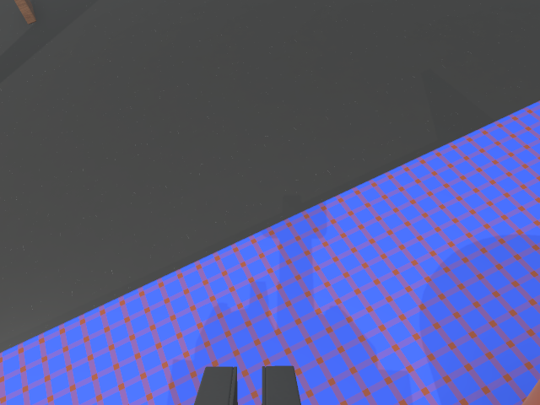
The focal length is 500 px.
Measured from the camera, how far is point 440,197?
0.799 feet

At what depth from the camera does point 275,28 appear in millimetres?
1646

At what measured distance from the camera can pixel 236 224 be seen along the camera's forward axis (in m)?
1.151

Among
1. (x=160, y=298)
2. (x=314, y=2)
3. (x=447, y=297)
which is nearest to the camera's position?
(x=447, y=297)

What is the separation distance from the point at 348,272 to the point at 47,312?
1.016 m

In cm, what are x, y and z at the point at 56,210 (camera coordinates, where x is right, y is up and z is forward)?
(-54.3, -2.0, 127.0)

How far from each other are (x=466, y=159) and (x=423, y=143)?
3.299 feet

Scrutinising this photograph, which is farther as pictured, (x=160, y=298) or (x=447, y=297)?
(x=160, y=298)

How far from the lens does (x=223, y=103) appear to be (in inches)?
56.67

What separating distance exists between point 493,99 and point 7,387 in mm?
1305

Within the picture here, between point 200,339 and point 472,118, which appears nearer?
point 200,339

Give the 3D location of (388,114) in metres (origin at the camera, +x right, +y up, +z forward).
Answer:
(0.308, 0.229, 1.302)

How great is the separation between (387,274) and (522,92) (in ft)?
4.096

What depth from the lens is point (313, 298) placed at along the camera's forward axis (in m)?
0.220

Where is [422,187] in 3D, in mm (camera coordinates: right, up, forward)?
(76, 7, 249)

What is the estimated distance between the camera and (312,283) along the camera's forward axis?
0.225 meters

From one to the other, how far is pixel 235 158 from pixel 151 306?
1071mm

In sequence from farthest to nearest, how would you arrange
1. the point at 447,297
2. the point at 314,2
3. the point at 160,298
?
the point at 314,2, the point at 160,298, the point at 447,297

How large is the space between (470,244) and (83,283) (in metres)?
1.033

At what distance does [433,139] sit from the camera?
1.221m

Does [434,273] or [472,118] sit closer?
[434,273]

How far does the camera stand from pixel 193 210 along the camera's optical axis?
1.197 meters

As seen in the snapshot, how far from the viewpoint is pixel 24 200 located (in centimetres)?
131.3
